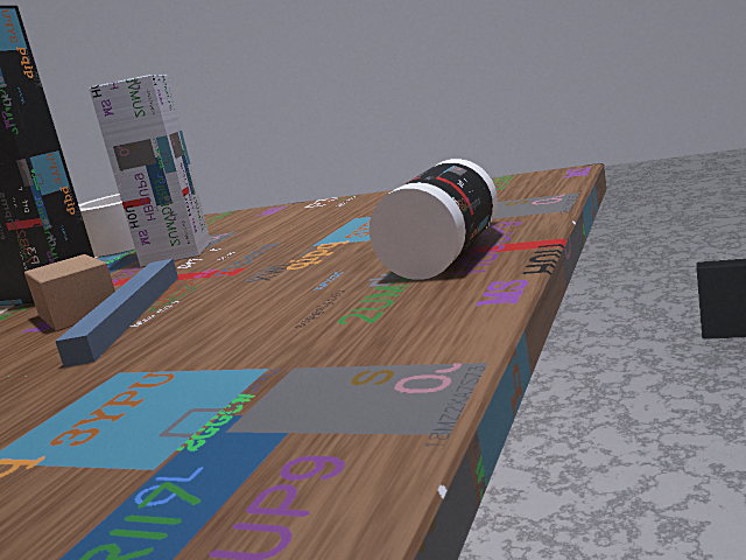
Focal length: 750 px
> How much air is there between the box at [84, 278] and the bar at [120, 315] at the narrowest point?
Around 0.4 cm.
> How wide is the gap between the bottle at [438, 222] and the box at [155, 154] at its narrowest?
Around 22.5 cm.
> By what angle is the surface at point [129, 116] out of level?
Around 90 degrees.
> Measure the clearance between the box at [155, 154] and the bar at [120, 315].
Around 6.9 cm.
